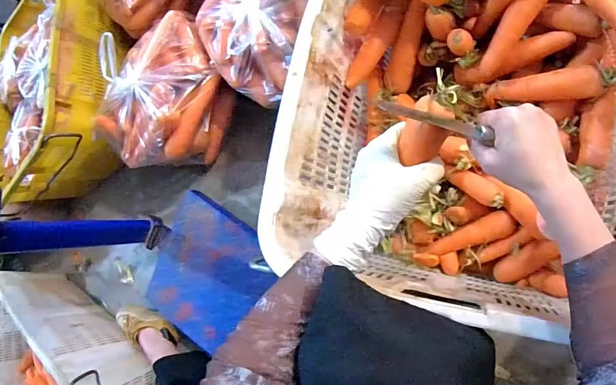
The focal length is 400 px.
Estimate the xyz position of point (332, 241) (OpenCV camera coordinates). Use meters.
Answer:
(0.023, 0.046, 0.380)

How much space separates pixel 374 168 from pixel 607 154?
37.0 cm

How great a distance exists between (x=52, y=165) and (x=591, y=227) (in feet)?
3.33

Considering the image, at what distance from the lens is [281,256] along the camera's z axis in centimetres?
48.7

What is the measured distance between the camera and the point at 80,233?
2.965ft

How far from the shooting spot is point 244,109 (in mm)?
909

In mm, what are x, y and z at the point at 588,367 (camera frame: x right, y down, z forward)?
(273, 170, 297)

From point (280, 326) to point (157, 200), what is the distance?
2.514ft

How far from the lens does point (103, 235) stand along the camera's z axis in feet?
2.94

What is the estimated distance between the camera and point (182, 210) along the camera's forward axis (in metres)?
0.86

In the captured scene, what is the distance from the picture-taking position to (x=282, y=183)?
494 millimetres

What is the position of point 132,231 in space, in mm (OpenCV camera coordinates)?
(-421, 82, 890)

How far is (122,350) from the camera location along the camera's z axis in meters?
0.85

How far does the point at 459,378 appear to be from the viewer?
0.34 meters

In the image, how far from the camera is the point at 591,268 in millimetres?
295

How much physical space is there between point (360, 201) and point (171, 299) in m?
0.64
